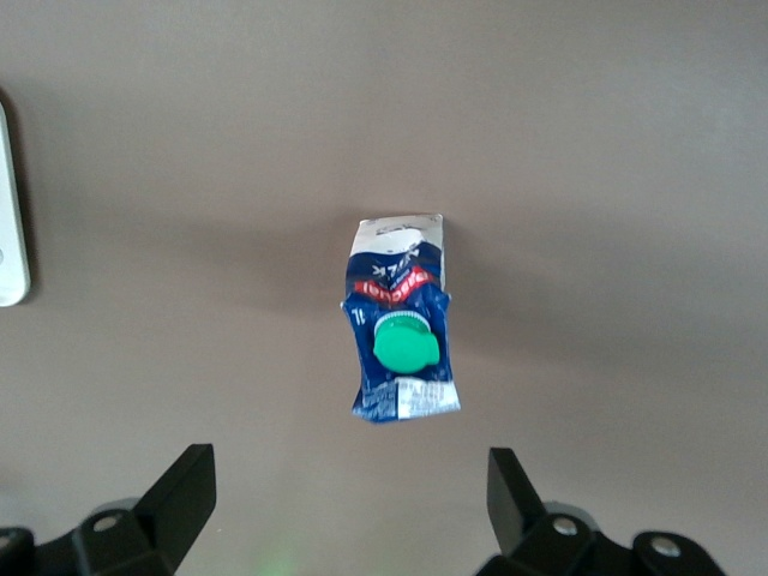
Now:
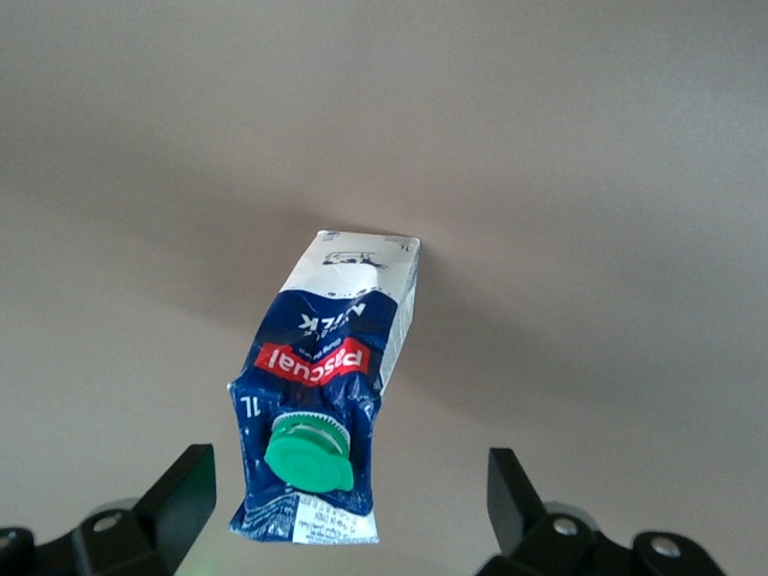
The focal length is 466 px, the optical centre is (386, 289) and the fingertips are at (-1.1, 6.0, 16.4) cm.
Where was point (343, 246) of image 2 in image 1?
[386, 224]
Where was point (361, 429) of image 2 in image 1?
[438, 319]
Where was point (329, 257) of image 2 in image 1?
[379, 230]
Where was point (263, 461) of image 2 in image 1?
[372, 354]
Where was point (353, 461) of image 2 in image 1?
[437, 338]
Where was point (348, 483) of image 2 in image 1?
[435, 356]
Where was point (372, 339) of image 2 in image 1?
[430, 268]
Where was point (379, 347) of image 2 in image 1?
[436, 273]
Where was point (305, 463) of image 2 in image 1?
[403, 347]
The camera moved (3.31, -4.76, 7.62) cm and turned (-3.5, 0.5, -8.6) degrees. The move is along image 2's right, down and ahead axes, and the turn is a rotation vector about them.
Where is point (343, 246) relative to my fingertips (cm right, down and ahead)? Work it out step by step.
Same point in image 1: (386, 224)
Lens distortion: small
With the camera's turn undone = (386, 224) rotated by (3.5, -0.5, 8.6) degrees = (394, 195)
Shift in x = 394 - 343 = 51 px
Pixels from centre = 394 - 386 = 8 px
Depth = (focal length * move right - pixels from centre * move ahead) / shift = (466 * 3.31 - 8 * 7.62) / 51 = (1542.46 - 60.96) / 51 = 1481.5 / 51 = 29.0 cm
Right of the camera = (x - centre x) * depth / focal length = (343 - 386) * 29.0 / 466 = -2.7 cm
Down from the camera = (y - centre y) * depth / focal length = (246 - 289) * 29.0 / 466 = -2.7 cm
Offset = (right, down, depth) - fingertips = (-2.7, -2.7, 29.0) - (-1.1, 6.0, 16.4) = (-1.6, -8.7, 12.6) cm
Between the fingers? no
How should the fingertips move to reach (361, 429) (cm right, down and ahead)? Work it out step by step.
Same point in image 1: (438, 319)
Lens distortion: small
With the camera's turn undone = (438, 319) rotated by (3.5, -0.5, 8.6) degrees = (431, 298)
Shift in y = 298 - 429 = -131 px
Pixels from centre = 298 - 289 = 9 px
Depth = (focal length * move down - pixels from centre * move ahead) / shift = (466 * (-4.76) - 9 * 7.62) / (-131) = (-2218.16 - 68.58) / (-131) = -2286.74 / (-131) = 17.5 cm
Right of the camera = (x - centre x) * depth / focal length = (361 - 386) * 17.5 / 466 = -0.9 cm
Down from the camera = (y - centre y) * depth / focal length = (429 - 289) * 17.5 / 466 = 5.3 cm
Offset = (right, down, depth) - fingertips = (-0.9, 5.3, 17.5) - (-1.1, 6.0, 16.4) = (0.2, -0.7, 1.1) cm
Between the fingers? maybe
